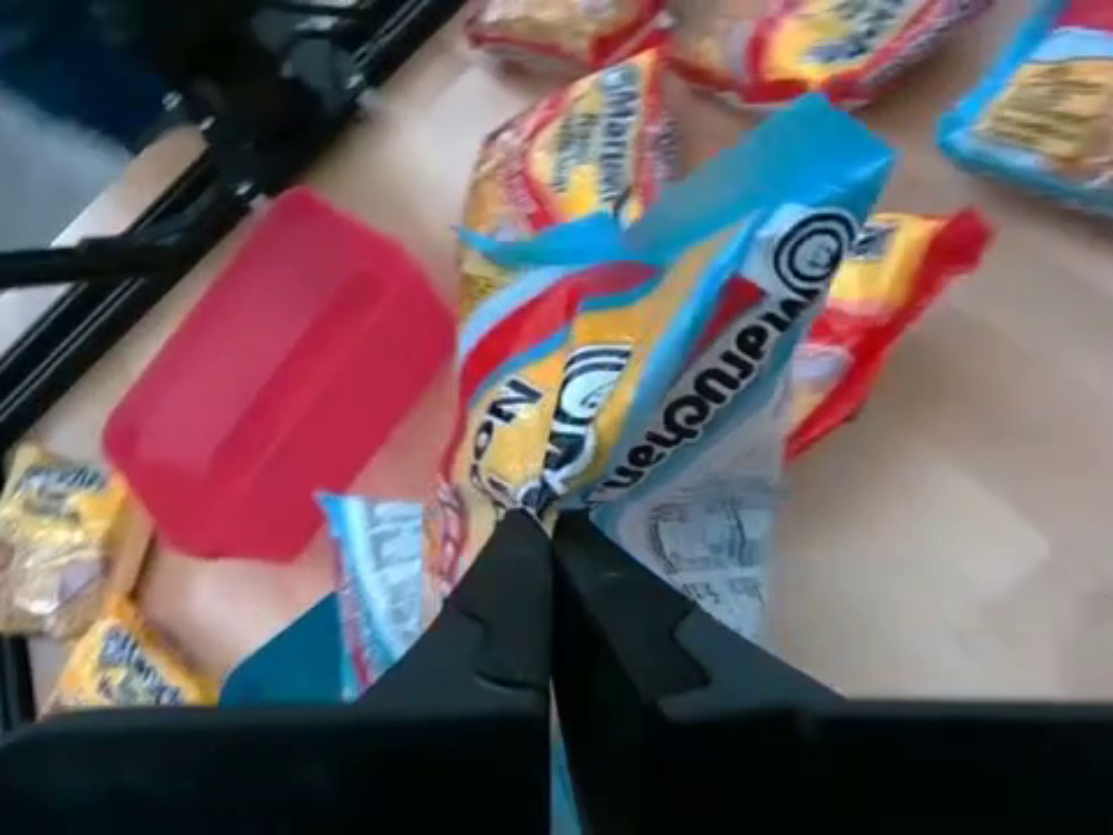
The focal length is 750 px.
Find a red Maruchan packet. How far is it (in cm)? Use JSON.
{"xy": [828, 47], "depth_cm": 31.6}
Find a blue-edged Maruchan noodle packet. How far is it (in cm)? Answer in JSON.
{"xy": [1095, 119], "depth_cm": 26.2}
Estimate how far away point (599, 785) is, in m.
0.08
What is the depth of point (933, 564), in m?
0.27
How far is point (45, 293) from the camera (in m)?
0.64
